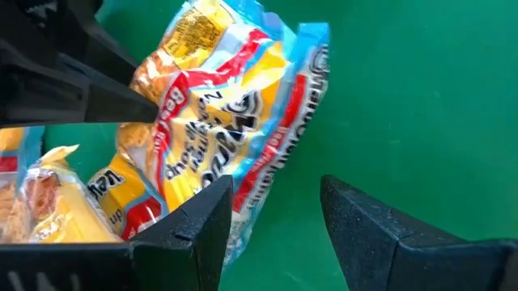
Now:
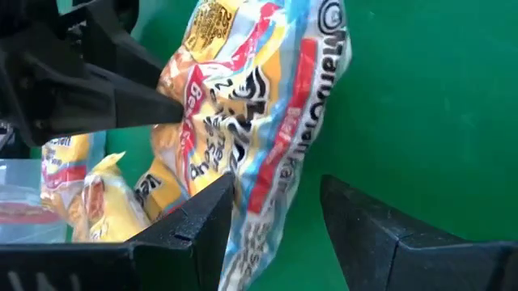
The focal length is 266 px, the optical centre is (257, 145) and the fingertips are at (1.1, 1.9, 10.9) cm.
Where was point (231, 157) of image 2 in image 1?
[214, 161]
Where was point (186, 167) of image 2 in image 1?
[159, 167]
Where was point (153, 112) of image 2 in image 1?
[128, 111]
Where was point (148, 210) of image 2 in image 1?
[105, 207]
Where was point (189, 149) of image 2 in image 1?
[164, 150]
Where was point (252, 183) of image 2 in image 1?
[237, 185]
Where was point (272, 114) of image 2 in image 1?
[263, 130]
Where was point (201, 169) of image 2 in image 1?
[176, 169]
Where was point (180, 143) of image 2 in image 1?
[152, 143]
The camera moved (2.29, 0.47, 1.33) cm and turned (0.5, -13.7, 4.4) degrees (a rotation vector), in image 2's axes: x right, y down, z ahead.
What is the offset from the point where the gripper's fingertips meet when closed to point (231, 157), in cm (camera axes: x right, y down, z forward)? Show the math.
Same point in image 1: (214, 161)
Lens distortion: small
Corrected for the turn = (214, 161) rotated by (-0.5, 13.7, -4.4) degrees = (279, 164)
Parallax in x = 279 − 231 = 48 px
Pixels from centre = 279 − 257 = 22 px
Depth = (focal length × move right − pixels from centre × move ahead) / parallax = (266 × 2.29 − 22 × 1.33) / 48 = (609.14 − 29.26) / 48 = 579.88 / 48 = 12.1 cm
Right of the camera = (x − centre x) × depth / focal length = (231 − 257) × 12.1 / 266 = -1.2 cm
Down from the camera = (y − centre y) × depth / focal length = (157 − 145) × 12.1 / 266 = 0.5 cm
Offset = (right, down, depth) − fingertips = (-1.2, 0.5, 12.1) − (1.1, 1.9, 10.9) = (-2.3, -1.4, 1.2) cm
Between the fingers? no
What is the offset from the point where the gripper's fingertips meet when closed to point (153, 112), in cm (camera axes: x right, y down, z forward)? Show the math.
Same point in image 1: (128, 111)
Lens distortion: small
Corrected for the turn = (128, 111) rotated by (-0.5, 13.7, -4.4) degrees = (198, 123)
Parallax in x = 198 − 153 = 45 px
Pixels from centre = 198 − 257 = -59 px
Depth = (focal length × move right − pixels from centre × move ahead) / parallax = (266 × 2.29 − (-59) × 1.33) / 45 = (609.14 − (-78.47)) / 45 = 687.61 / 45 = 15.3 cm
Right of the camera = (x − centre x) × depth / focal length = (153 − 257) × 15.3 / 266 = -6.0 cm
Down from the camera = (y − centre y) × depth / focal length = (112 − 145) × 15.3 / 266 = -1.9 cm
Offset = (right, down, depth) − fingertips = (-6.0, -1.9, 15.3) − (1.1, 1.9, 10.9) = (-7.1, -3.8, 4.4) cm
Between the fingers? no
